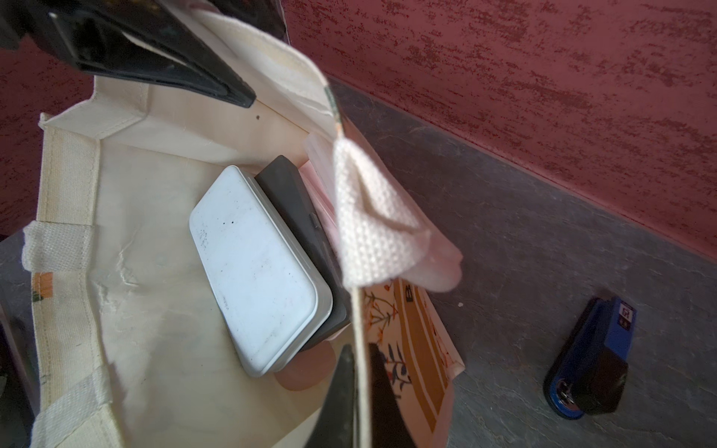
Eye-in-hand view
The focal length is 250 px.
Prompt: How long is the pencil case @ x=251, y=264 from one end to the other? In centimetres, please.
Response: 19.5cm

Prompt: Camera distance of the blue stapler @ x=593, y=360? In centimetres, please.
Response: 27.2cm

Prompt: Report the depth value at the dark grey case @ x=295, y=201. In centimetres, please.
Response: 26.8cm

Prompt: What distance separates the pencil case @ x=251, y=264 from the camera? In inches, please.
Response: 9.2in

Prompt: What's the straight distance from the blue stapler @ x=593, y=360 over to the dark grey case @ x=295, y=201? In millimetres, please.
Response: 360mm

